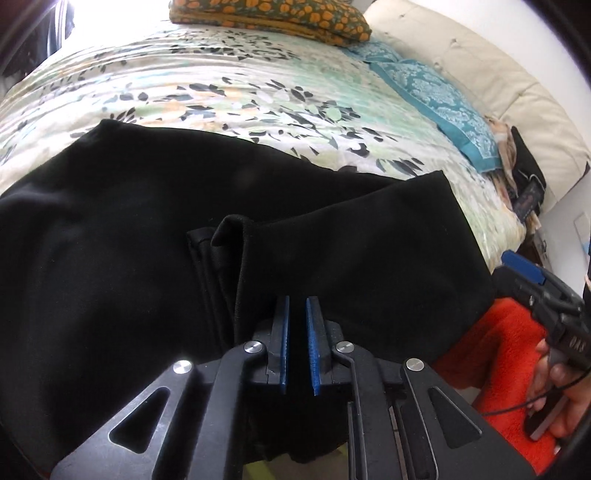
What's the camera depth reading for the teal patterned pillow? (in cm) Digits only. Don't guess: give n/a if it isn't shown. 58.7
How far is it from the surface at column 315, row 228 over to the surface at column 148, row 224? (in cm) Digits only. 10.3
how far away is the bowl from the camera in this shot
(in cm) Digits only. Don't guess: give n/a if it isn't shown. n/a
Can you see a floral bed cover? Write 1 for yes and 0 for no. 1
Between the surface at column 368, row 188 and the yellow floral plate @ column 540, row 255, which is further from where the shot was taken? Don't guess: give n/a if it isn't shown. n/a
